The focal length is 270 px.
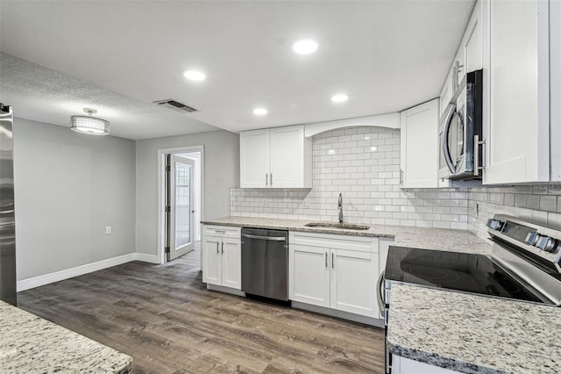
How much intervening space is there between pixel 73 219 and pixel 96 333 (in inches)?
95.2

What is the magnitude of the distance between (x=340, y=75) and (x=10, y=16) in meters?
1.92

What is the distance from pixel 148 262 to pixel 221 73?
419 centimetres

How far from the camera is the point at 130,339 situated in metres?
2.41

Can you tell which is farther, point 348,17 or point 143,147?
point 143,147

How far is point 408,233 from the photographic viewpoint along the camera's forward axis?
252cm

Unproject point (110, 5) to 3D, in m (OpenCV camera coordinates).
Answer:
(-0.80, -0.85, 1.25)

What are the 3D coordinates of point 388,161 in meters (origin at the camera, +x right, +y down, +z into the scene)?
(1.27, -0.29, 3.12)

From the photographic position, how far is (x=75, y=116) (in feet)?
10.2

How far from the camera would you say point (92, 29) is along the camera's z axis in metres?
1.43

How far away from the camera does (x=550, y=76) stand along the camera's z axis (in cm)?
68

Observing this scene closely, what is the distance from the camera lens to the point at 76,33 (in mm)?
1463

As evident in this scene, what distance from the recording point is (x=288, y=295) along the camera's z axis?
3016 mm

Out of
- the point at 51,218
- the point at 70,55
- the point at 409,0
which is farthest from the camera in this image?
the point at 51,218

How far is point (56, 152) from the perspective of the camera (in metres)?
3.98

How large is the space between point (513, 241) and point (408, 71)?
4.25 feet

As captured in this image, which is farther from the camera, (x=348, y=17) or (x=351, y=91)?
(x=351, y=91)

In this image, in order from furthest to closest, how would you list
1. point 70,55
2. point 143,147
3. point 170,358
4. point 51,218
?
1. point 143,147
2. point 51,218
3. point 170,358
4. point 70,55

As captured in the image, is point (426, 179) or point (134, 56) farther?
point (426, 179)

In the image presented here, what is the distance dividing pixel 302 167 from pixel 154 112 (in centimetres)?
200

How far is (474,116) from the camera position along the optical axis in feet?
3.56

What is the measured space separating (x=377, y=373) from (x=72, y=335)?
202 centimetres

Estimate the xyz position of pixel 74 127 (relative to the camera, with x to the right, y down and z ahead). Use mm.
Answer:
(-2418, -693, 3105)
